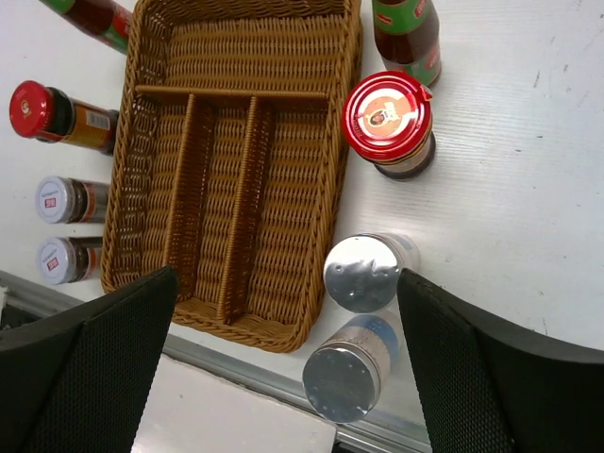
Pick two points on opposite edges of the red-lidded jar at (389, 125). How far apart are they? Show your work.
Physical size ≈ 6.4 cm
Endpoints: (343, 129), (432, 122)
Size in pixels = √((432 − 343)² + (129 − 122)²) = 89 px
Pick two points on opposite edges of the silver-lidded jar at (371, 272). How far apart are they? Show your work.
Physical size ≈ 5.5 cm
Endpoints: (371, 234), (371, 311)
Size in pixels = 311 − 234 = 77 px
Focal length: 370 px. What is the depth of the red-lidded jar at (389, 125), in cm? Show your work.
Distance = focal length × physical size ÷ size in pixels = 370 × 6.4 ÷ 89 = 26.6 cm
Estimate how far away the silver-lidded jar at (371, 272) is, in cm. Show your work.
Distance = focal length × physical size ÷ size in pixels = 370 × 5.5 ÷ 77 = 26.4 cm
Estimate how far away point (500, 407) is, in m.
0.07
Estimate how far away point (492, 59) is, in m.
0.36
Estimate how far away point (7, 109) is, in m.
0.65
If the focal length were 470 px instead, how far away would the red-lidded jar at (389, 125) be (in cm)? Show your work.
Distance = focal length × physical size ÷ size in pixels = 470 × 6.4 ÷ 89 = 33.8 cm
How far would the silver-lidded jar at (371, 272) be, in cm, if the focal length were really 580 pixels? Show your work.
Distance = focal length × physical size ÷ size in pixels = 580 × 5.5 ÷ 77 = 41.4 cm
